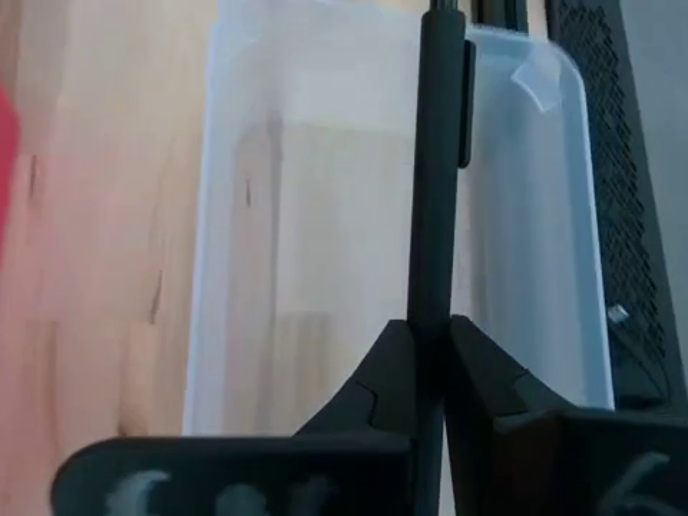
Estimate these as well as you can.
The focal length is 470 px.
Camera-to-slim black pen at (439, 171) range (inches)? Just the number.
3.6
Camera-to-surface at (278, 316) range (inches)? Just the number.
6.1
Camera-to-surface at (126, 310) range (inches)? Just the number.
5.8
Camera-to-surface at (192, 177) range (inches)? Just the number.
6.2
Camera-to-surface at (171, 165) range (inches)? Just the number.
6.2
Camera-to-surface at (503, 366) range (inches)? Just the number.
3.0
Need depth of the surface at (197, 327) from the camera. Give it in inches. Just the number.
5.9
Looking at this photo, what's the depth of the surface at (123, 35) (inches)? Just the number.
6.3
